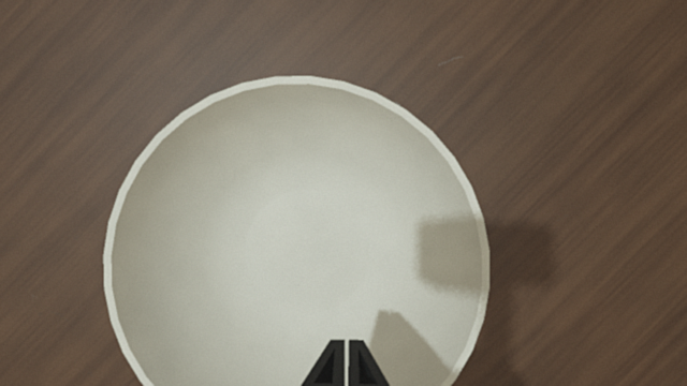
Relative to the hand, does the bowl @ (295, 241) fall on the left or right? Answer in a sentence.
It's left for the bowl @ (295, 241).
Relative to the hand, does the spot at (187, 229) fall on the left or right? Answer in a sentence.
It's left for the spot at (187, 229).
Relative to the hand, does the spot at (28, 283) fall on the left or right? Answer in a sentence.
It's left for the spot at (28, 283).
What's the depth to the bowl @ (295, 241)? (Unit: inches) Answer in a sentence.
I'd estimate 8.7 inches.
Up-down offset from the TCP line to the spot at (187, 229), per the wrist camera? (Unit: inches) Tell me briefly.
Approximately 0.4 inches up.
